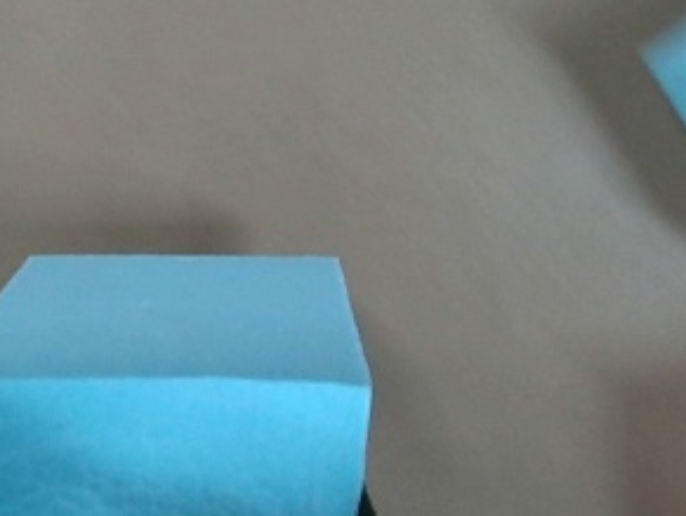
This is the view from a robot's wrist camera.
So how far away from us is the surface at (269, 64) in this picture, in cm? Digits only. 20.0
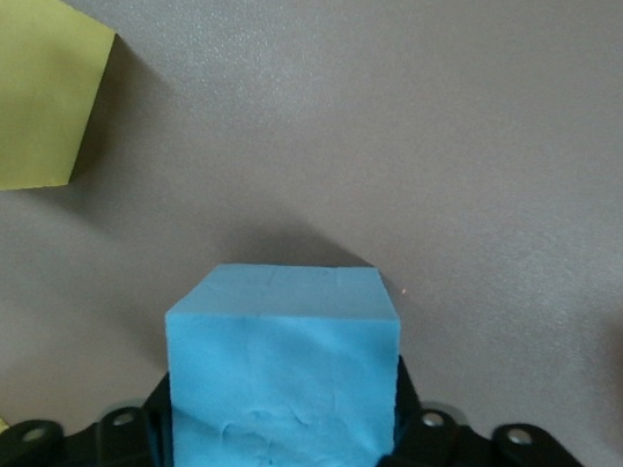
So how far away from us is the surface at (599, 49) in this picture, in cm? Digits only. 15.5
